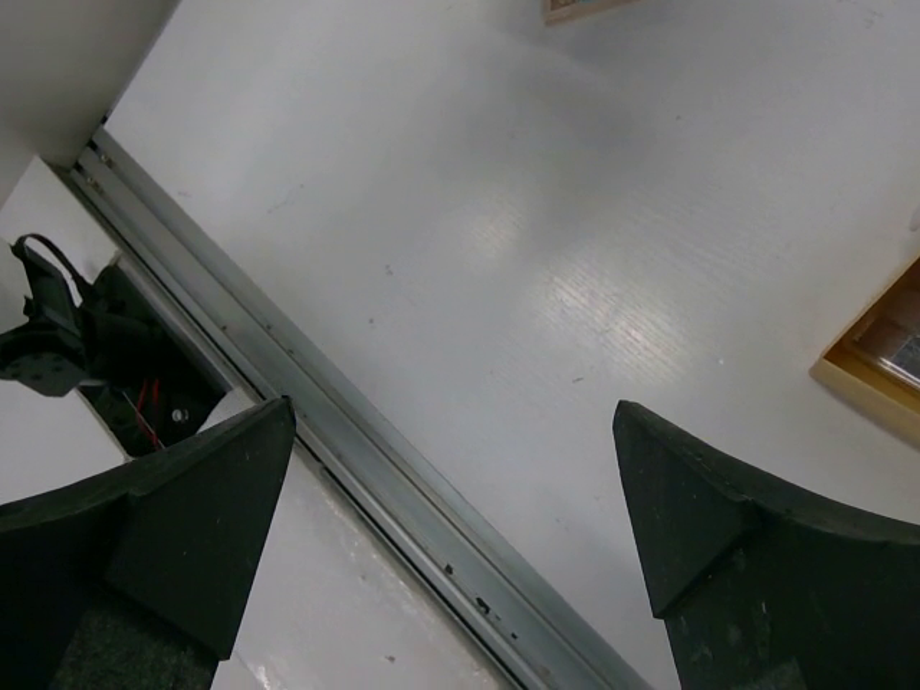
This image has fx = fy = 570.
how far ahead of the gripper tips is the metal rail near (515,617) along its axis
~1.6 centimeters.
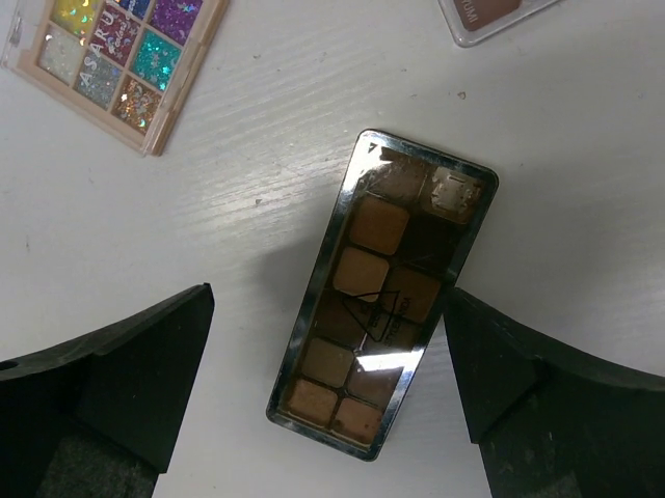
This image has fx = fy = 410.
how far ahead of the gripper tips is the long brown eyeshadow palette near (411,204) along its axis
~2.8 centimeters.
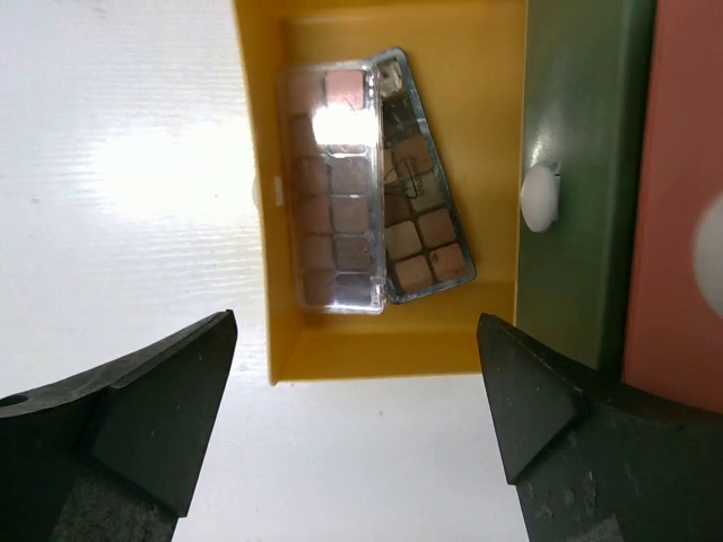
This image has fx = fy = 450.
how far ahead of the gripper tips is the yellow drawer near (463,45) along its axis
~15.8 centimeters.
